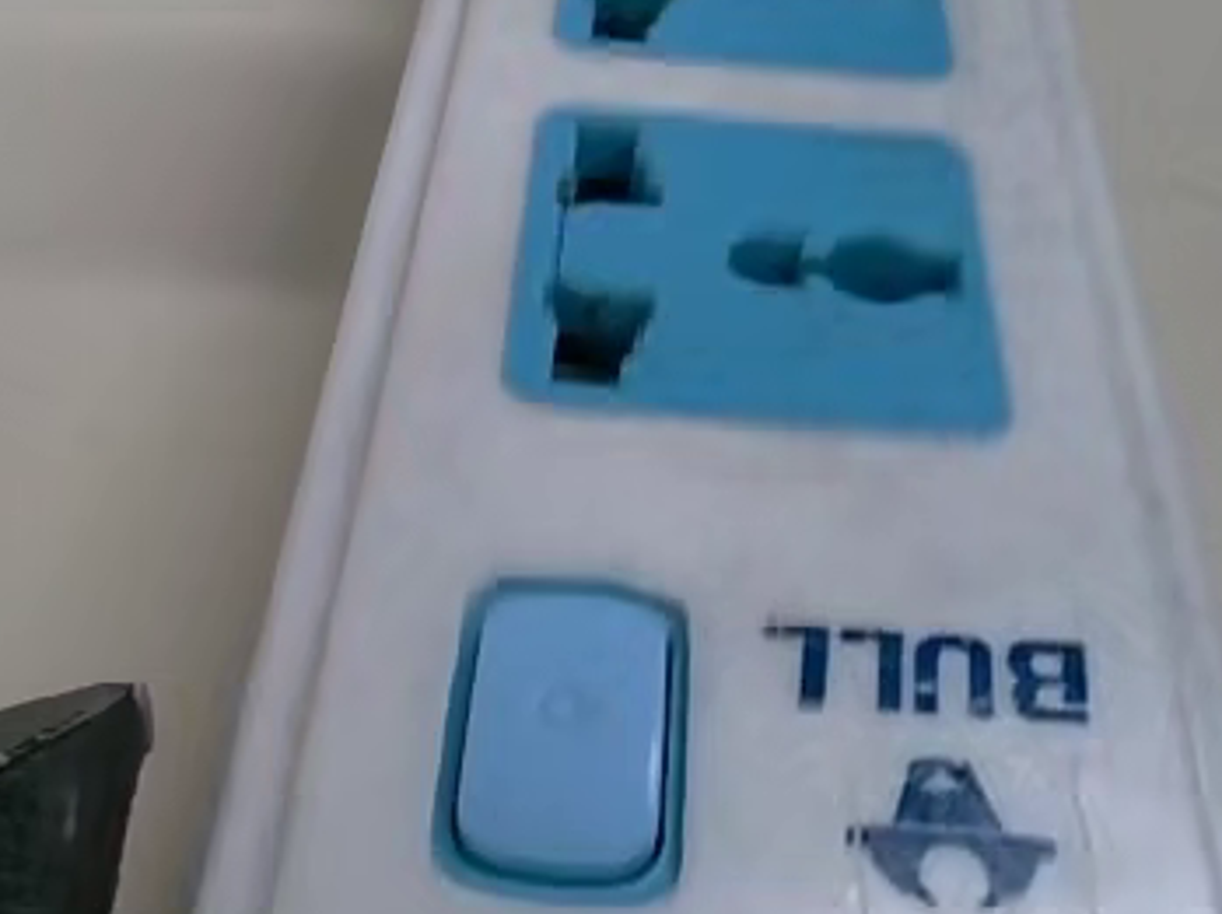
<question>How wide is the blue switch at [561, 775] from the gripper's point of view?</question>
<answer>12 mm</answer>
